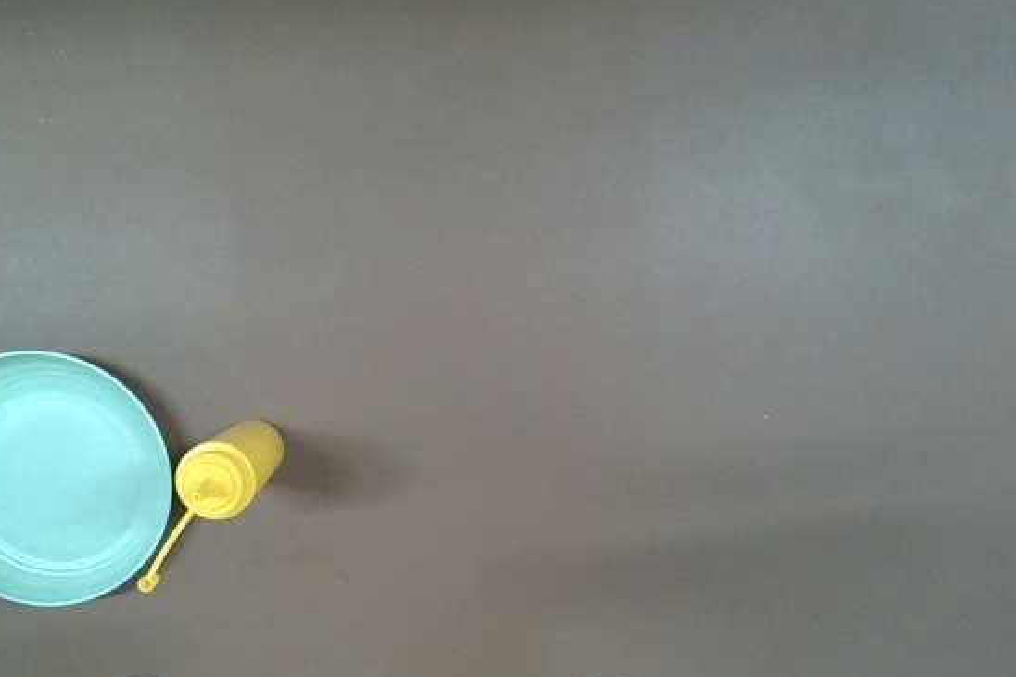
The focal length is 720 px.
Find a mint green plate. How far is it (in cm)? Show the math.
Location: (38, 459)
Edge pixels: (39, 351), (39, 605)
Size in pixels = 605 - 351 = 254 px
Real size ≈ 19.7 cm
Distance from the camera = focal length · real size / size in pixels = 720 · 19.7 / 254 = 55.8 cm
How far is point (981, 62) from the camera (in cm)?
53.8
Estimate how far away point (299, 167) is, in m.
0.54
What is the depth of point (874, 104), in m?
0.54
